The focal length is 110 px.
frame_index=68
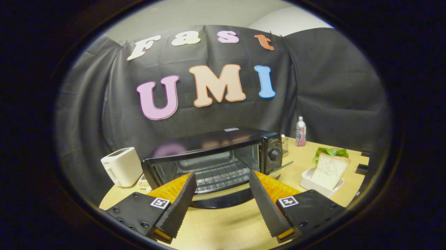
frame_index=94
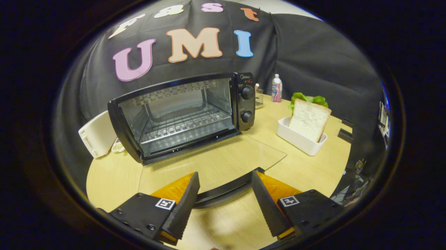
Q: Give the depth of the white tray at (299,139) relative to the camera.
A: 9.6 inches
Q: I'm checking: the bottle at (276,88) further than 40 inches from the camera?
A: Nope
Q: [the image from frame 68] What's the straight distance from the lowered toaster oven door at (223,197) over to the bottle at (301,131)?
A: 22.8 inches
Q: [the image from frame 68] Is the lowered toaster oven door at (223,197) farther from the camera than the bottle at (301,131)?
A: Nope
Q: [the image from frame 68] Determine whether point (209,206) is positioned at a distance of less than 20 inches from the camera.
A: Yep
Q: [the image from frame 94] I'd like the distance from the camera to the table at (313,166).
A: 7.4 inches
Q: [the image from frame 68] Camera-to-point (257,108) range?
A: 31.5 inches
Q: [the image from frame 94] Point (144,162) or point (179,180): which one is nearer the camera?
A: Point (179,180)
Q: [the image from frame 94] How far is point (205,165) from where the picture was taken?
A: 9.6 inches
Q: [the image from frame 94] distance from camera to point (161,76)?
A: 20.7 inches
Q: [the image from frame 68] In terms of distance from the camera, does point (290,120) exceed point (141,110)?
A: Yep
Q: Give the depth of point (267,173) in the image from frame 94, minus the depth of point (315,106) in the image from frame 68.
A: -21.0 inches
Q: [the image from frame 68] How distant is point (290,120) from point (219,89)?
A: 27.3 inches
